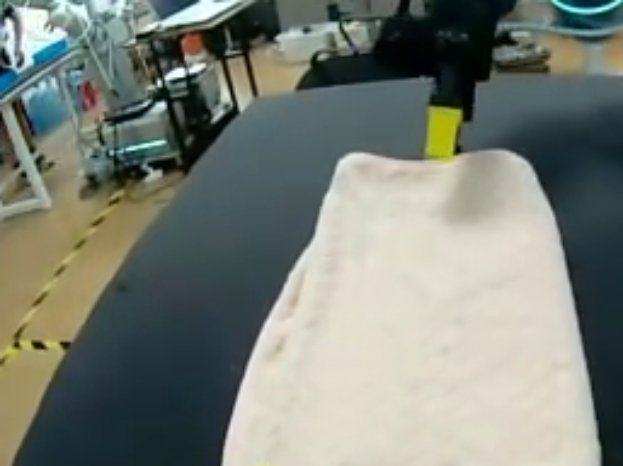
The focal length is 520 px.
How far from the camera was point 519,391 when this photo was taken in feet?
0.815

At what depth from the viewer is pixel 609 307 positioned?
0.308 m

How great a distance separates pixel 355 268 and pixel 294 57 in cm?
326.8

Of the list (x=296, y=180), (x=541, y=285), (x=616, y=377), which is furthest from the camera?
(x=296, y=180)

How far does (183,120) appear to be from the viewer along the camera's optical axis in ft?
7.607

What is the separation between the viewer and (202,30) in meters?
1.911

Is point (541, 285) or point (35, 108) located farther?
point (35, 108)

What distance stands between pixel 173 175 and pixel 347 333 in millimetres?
2168

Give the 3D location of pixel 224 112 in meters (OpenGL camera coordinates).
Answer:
(-0.459, 0.597, -2.529)

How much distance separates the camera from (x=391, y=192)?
0.412m

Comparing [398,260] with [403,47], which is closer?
[398,260]

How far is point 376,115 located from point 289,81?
8.340ft

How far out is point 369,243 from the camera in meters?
0.384

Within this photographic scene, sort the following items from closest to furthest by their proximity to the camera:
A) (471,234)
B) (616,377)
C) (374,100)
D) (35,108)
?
1. (616,377)
2. (471,234)
3. (374,100)
4. (35,108)

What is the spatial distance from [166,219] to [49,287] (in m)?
1.629

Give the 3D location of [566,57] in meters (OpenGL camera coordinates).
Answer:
(1.340, 1.016, -2.479)

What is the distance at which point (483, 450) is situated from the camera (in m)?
0.226

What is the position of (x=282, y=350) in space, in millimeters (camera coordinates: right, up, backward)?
(-21, -78, -343)

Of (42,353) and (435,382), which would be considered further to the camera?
(42,353)

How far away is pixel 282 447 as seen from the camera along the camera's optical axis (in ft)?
0.894

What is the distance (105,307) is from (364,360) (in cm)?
26.9

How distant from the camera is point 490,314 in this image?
30.0cm

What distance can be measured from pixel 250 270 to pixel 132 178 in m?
2.219
